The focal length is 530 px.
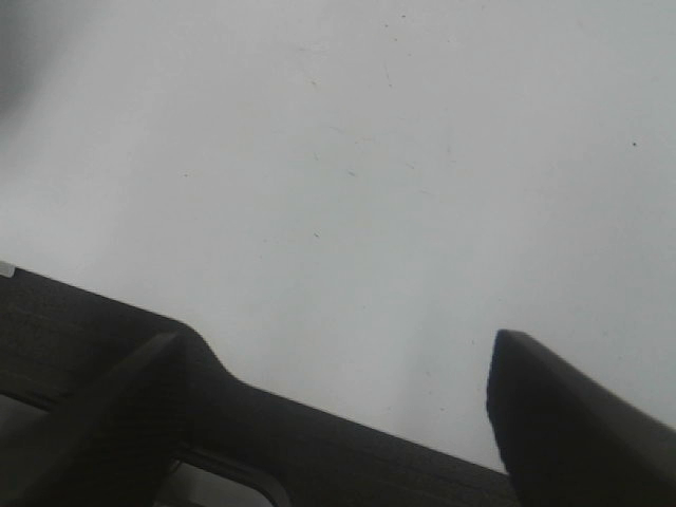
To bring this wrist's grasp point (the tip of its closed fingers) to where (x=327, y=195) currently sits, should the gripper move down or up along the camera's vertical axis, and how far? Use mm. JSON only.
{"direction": "up", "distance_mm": 59}

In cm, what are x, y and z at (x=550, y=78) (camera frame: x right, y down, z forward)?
(16.4, -11.9, 41.0)

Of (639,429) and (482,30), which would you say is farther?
(482,30)

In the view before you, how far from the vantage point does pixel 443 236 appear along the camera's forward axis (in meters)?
0.38

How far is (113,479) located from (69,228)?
13.46 inches

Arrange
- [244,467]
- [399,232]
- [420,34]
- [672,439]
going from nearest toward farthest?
[672,439]
[244,467]
[399,232]
[420,34]

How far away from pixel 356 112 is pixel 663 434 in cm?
35.0

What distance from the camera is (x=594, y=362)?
13.86 inches

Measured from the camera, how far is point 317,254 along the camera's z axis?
1.230 ft

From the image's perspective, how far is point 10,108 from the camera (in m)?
0.41

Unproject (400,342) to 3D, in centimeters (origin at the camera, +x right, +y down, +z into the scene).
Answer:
(4.2, 7.4, 35.7)

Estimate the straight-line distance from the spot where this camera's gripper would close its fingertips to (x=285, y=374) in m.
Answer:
0.24

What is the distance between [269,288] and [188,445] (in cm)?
11.3

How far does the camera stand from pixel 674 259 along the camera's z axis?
0.37 metres

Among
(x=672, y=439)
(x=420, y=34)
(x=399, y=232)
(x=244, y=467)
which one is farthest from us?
(x=420, y=34)

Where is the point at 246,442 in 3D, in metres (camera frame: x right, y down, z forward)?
(-0.059, 0.136, 0.344)

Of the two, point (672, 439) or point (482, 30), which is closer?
point (672, 439)

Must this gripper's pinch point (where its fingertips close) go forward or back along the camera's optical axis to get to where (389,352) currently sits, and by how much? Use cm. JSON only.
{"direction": "forward", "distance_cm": 23.5}

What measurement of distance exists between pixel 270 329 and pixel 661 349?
262mm

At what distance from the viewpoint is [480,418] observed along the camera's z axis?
34.3cm

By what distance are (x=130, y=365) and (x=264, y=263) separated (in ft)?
0.91

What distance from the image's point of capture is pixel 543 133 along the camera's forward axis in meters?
0.40

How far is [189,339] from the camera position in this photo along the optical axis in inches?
14.24

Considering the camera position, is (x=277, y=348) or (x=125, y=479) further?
(x=277, y=348)

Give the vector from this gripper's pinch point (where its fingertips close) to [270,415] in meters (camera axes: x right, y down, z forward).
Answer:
(-0.044, 0.089, 0.227)

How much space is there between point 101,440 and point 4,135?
0.41 meters

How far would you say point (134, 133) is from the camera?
15.84 inches
